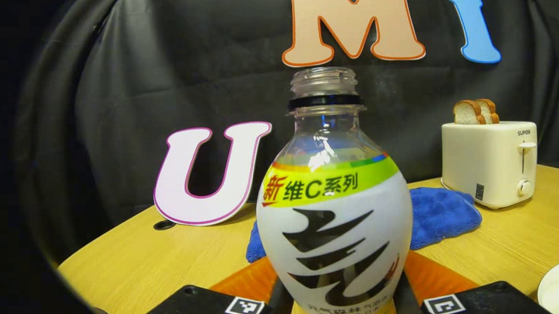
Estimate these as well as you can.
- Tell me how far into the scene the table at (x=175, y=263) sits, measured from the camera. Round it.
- That's 27 cm.
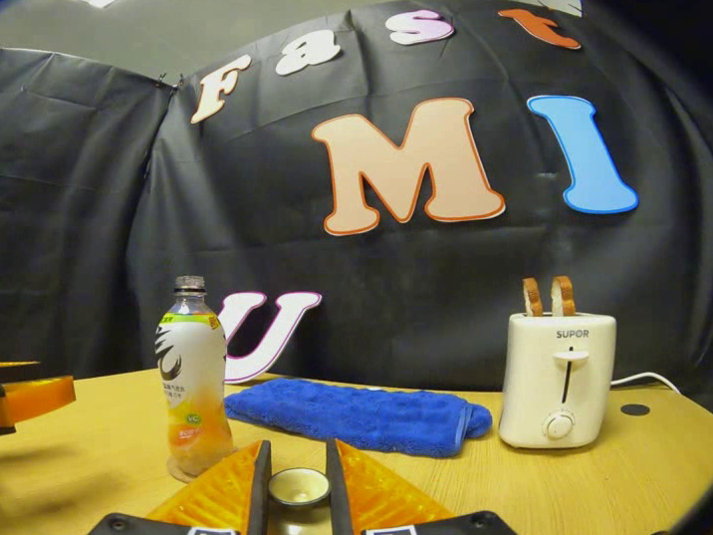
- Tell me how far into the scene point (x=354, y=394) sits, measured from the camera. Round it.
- That's 48 cm.
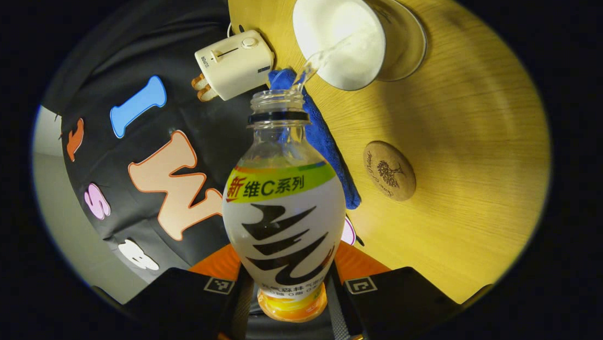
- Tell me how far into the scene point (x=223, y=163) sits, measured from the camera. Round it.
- That's 61 cm.
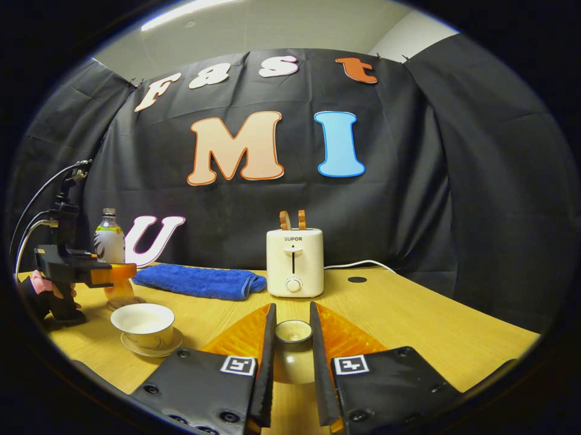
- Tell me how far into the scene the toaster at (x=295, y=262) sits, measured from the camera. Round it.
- That's 40 cm.
